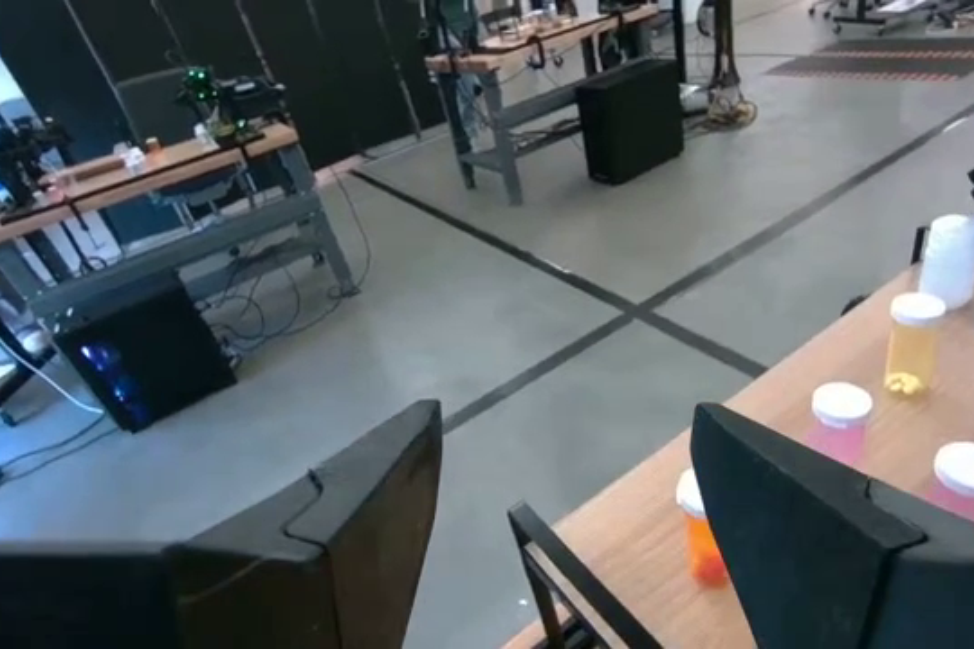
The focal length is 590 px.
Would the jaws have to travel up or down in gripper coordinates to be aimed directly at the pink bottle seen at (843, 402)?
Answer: It's down in the gripper's frame.
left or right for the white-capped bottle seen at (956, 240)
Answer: Going by the photo, right.
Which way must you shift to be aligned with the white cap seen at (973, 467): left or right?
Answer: I'd say right.
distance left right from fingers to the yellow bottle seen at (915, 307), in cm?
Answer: Approximately 22 cm to the right.
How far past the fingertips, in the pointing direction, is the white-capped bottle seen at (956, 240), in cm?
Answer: Close to 29 cm.
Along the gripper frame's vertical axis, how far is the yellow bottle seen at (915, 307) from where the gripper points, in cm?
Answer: Shift 5 cm down.
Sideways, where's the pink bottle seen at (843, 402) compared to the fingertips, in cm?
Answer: 15 cm to the right, more or less.
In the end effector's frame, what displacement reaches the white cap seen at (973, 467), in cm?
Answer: Shift 18 cm to the right, 8 cm down and 11 cm forward.
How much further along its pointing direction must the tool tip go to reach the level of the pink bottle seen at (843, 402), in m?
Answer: 0.16 m from the fingertips.
